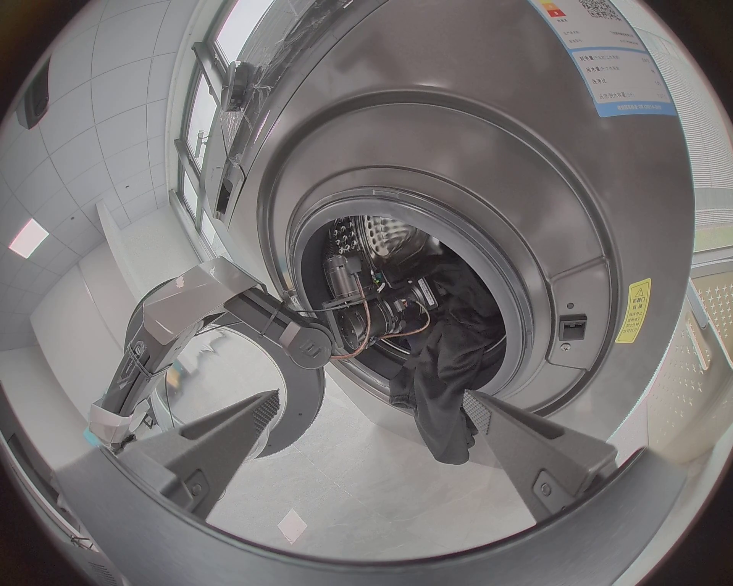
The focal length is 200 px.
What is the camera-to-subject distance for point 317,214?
190 millimetres

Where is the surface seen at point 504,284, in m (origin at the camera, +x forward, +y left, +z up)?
(0.126, -0.099, 0.006)

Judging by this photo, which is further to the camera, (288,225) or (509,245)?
(288,225)

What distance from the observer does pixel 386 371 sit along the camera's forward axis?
35.5cm

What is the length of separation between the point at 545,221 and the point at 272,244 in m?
0.320

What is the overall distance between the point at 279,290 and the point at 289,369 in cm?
15.5

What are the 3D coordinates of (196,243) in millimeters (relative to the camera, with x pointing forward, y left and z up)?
(2723, 2943, 852)

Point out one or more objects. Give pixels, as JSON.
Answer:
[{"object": "black garment", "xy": [446, 365]}]

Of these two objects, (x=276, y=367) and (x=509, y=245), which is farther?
(x=276, y=367)

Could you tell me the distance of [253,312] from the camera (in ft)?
0.704

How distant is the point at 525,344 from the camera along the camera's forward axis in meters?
0.139

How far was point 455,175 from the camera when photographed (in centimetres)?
10.6

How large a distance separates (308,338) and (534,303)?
9.05 inches

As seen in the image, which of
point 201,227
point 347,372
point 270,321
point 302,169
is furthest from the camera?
point 201,227

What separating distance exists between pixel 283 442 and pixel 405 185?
0.550 meters

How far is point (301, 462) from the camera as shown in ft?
1.851

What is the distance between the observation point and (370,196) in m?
0.147

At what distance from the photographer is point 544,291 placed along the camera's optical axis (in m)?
0.111
